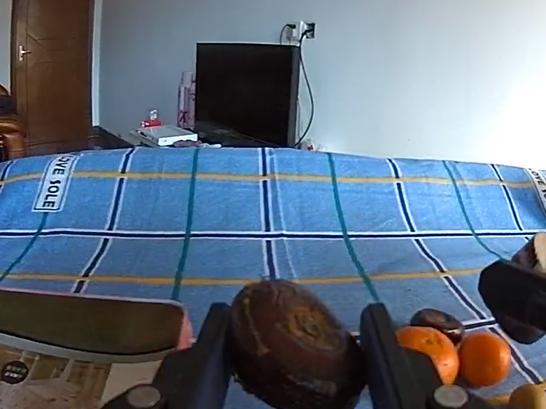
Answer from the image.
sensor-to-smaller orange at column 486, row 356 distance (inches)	9.0
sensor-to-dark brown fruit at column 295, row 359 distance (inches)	3.9
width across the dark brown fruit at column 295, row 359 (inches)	1.5
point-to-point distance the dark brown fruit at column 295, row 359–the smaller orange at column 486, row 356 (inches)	7.1
